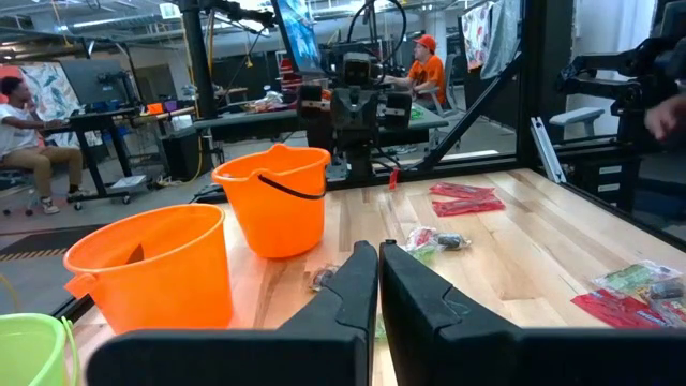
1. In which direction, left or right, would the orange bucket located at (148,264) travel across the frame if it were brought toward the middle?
Right
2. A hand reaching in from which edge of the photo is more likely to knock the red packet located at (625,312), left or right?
Right
